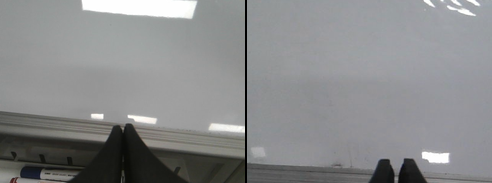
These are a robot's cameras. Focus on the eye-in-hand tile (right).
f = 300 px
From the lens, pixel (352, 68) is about 0.180m away.
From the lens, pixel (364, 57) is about 0.180m away.
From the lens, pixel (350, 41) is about 0.183m away.
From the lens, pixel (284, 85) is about 0.184m away.
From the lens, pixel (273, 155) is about 0.178m away.
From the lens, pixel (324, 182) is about 0.169m away.
